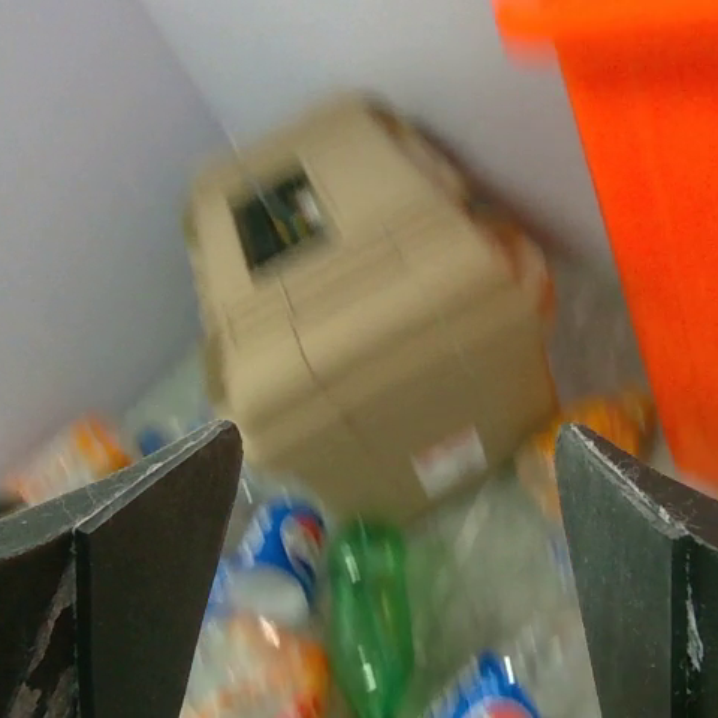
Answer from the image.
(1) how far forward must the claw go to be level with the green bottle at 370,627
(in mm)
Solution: Still 66 mm.
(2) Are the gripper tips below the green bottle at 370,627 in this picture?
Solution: No.
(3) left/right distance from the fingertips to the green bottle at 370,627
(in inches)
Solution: Probably 1.3 in left.
